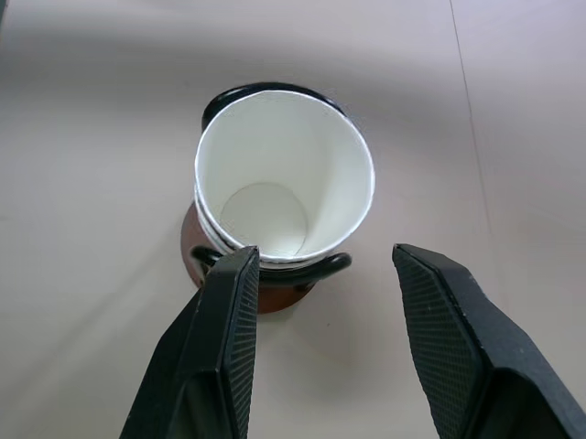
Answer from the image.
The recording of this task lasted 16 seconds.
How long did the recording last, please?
16 seconds
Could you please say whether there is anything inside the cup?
The cup is empty.
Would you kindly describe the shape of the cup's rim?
The rim of the cup is round.
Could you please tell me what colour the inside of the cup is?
White
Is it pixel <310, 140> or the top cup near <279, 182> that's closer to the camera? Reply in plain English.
Comparing how far pixel <310, 140> and the top cup near <279, 182> are from the camera, the nearer is pixel <310, 140>.
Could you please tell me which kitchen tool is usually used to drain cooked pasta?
A colander
